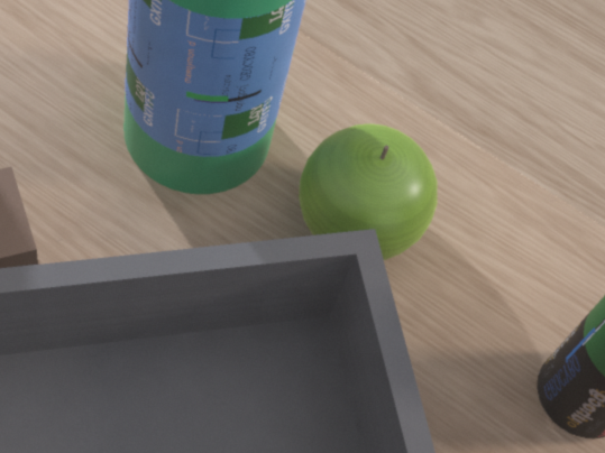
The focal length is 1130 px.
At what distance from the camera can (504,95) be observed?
1859 millimetres

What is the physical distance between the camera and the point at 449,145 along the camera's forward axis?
699mm

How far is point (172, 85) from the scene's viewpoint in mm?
570

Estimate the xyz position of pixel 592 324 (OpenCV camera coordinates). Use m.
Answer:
(0.141, 0.048, 0.555)

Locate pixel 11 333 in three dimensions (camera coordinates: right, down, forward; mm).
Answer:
(-146, 54, 560)

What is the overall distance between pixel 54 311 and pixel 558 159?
1.377 m

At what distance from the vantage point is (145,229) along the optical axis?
2.083ft

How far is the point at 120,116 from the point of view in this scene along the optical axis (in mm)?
671

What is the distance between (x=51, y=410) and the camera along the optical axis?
1.869 ft

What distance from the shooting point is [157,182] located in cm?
65.1

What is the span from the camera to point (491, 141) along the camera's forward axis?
180.8 centimetres

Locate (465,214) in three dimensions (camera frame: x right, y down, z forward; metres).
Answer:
(0.097, -0.007, 0.675)

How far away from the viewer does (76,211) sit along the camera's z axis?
2.079ft
